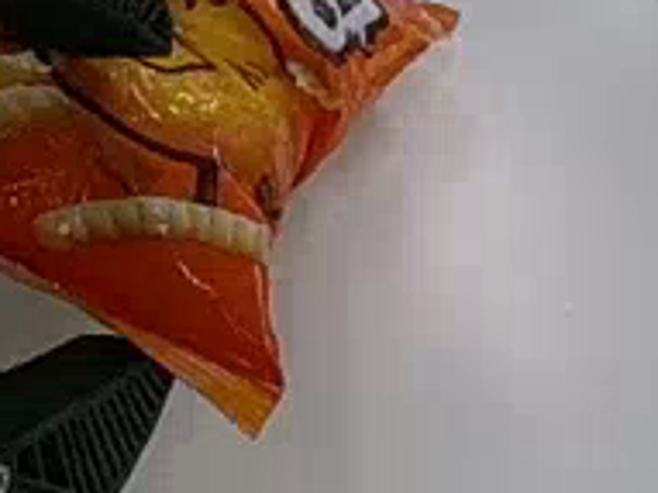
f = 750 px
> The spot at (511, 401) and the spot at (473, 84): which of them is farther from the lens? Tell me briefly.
The spot at (473, 84) is further.
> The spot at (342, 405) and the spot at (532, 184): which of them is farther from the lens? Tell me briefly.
The spot at (532, 184) is further.
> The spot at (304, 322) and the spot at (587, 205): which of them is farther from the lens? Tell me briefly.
The spot at (587, 205) is further.
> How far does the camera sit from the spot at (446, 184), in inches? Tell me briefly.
12.3 inches.
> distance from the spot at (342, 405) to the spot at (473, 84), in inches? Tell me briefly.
7.4 inches
